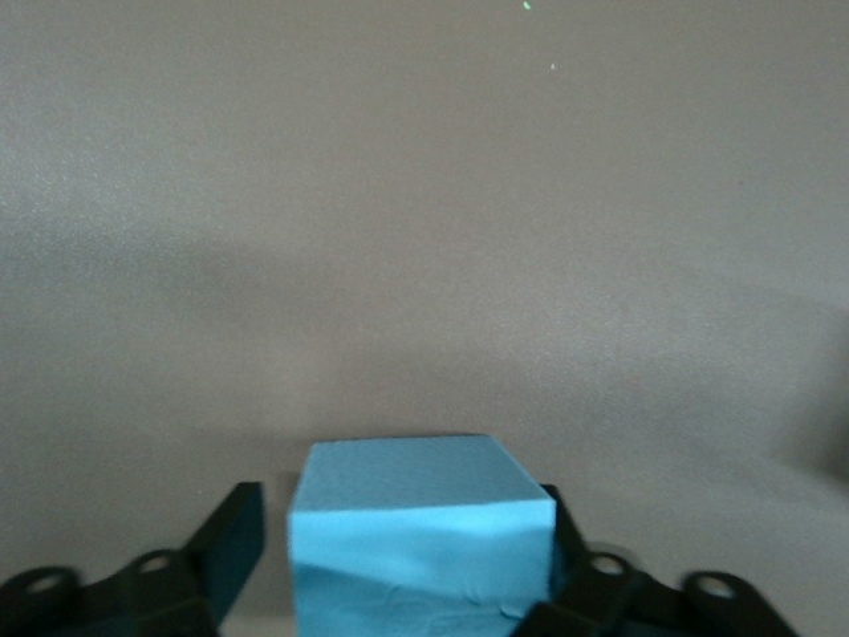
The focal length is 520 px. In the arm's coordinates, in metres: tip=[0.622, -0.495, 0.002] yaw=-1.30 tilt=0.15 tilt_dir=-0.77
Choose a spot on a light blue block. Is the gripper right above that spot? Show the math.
Light blue block: at (422, 536)
Where the gripper would land: (396, 518)
Offset right in the image ≈ 0.003 m
Offset up in the image ≈ 0.017 m, after correcting for the viewing angle (in raw pixels, the point is below the landing spot)
Image right, in the arm's axes = (cos(yaw), sin(yaw)) = (cos(-1.30), sin(-1.30)) = (0.267, -0.964)
Image up, in the arm's axes = (-sin(yaw), cos(yaw)) = (0.964, 0.267)
Move = offset right × image right + offset up × image up = 0.003 × (0.267, -0.964) + 0.017 × (0.964, 0.267) = (0.017, 0.002) m
Goal = tip + move = (0.622, -0.495) + (0.017, 0.002) = (0.639, -0.493) m
Distance to move = √(0.017² + 0.002²) = 0.017 m
Lined up (within 0.02 m)? 0.017 < 0.02, so yes
